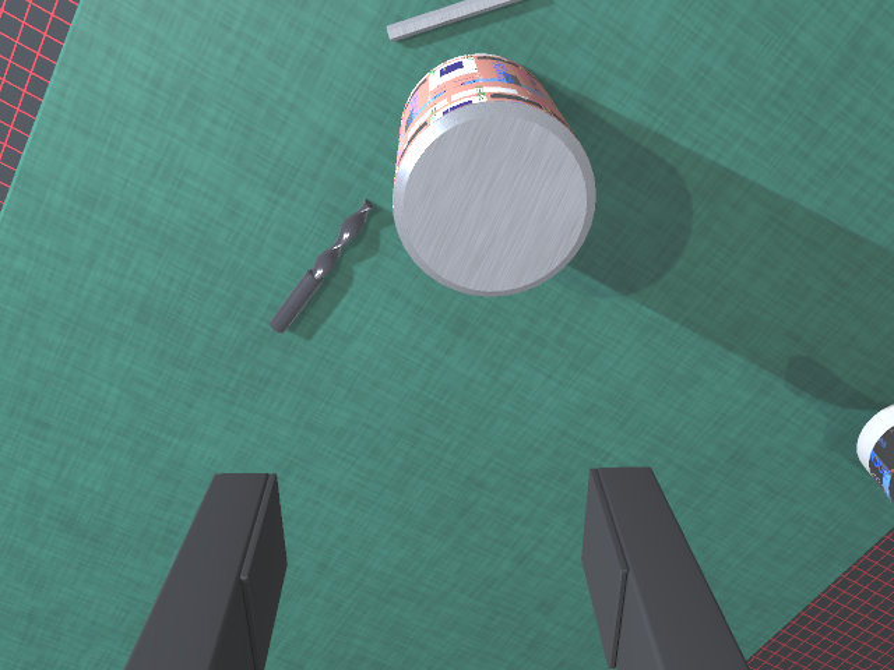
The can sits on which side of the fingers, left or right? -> Confirmed: right.
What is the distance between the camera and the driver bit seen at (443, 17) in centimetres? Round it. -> Close to 36 cm.
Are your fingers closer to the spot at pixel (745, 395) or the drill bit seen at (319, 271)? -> It would be the drill bit seen at (319, 271).
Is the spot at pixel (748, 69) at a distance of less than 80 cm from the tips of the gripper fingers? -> yes
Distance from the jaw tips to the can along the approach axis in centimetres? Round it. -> Roughly 19 cm.
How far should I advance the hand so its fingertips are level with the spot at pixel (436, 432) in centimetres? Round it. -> Still 31 cm.
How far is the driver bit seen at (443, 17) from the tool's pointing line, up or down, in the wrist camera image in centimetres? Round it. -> 3 cm up in the wrist view.
